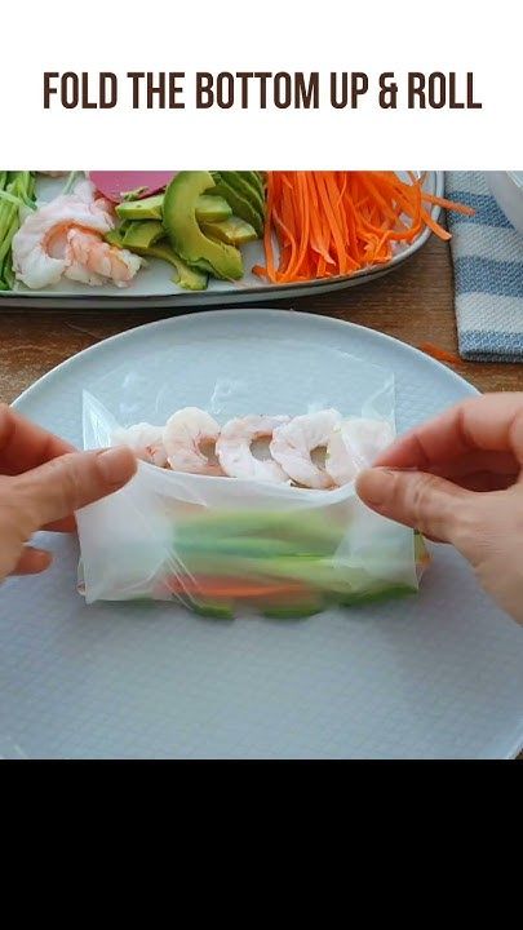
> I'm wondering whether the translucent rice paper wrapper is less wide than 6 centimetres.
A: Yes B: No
B
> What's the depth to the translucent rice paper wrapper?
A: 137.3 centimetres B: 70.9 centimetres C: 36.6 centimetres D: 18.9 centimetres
B
